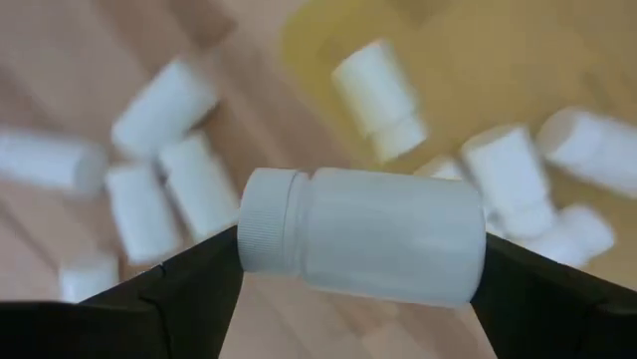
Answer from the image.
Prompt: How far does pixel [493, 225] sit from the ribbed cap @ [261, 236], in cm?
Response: My estimate is 18.7 centimeters.

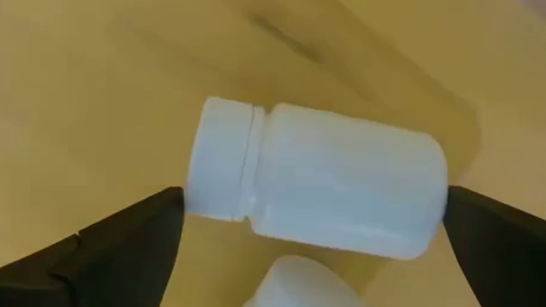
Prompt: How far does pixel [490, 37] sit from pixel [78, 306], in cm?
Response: My estimate is 14.0 centimeters.

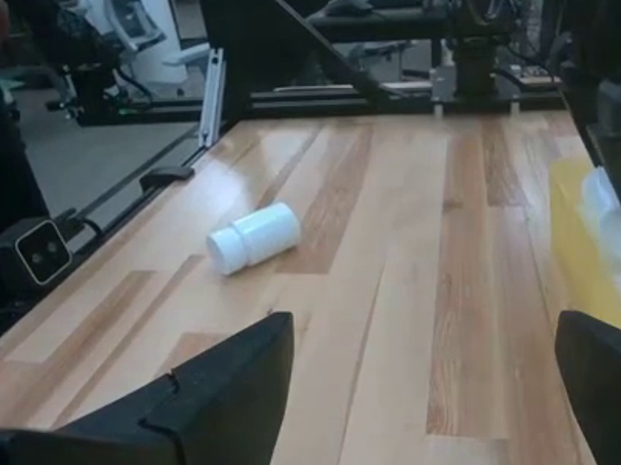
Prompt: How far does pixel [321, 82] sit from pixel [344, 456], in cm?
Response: My estimate is 68.1 centimeters.

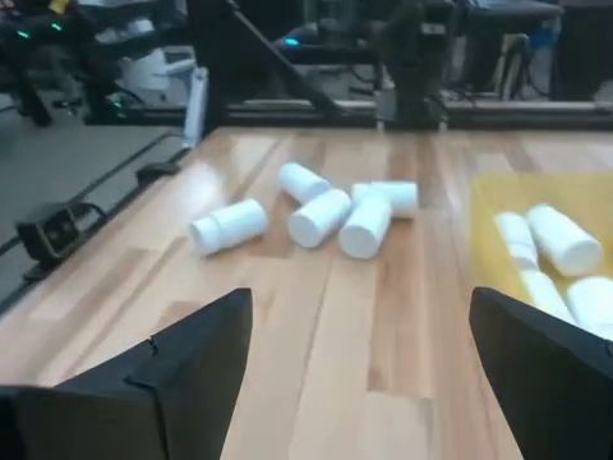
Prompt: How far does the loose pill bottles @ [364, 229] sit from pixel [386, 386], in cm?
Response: My estimate is 14.9 centimeters.

